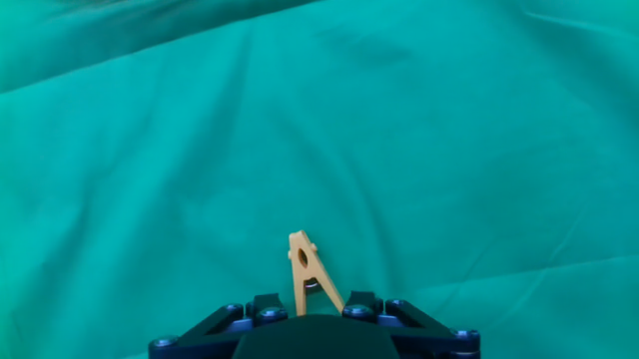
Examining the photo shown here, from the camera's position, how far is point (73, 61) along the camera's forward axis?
0.282 m

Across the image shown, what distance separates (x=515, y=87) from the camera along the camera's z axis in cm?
26.3

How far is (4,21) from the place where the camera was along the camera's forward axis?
28.5cm

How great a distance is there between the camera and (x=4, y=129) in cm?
28.4

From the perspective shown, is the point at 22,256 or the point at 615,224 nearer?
the point at 615,224

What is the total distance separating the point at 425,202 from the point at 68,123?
225 mm

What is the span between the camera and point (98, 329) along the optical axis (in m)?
0.277

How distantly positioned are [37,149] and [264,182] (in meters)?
0.144

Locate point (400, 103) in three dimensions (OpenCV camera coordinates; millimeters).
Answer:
(46, -43, 268)

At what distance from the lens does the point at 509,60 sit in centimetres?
26.3

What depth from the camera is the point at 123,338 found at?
276 millimetres

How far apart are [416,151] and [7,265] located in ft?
0.861

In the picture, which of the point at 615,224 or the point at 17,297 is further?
the point at 17,297

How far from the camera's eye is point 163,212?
276 millimetres

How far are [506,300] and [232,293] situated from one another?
161 millimetres

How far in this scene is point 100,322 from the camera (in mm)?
277

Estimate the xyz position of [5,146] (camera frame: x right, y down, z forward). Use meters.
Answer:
(-0.199, -0.019, 0.284)

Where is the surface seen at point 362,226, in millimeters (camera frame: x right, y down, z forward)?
(24, 31, 268)

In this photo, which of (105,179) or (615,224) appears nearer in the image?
(615,224)

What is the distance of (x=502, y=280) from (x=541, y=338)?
3.9 centimetres

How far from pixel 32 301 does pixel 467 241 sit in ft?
0.879
